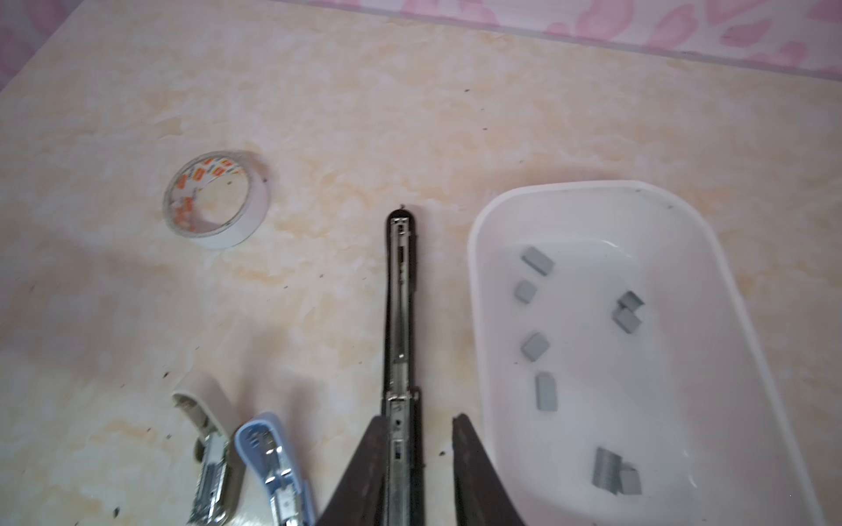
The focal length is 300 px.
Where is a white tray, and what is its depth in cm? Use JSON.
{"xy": [668, 395], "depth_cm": 21.9}
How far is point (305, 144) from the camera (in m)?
0.323
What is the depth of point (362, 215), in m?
0.290
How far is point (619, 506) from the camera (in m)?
0.201
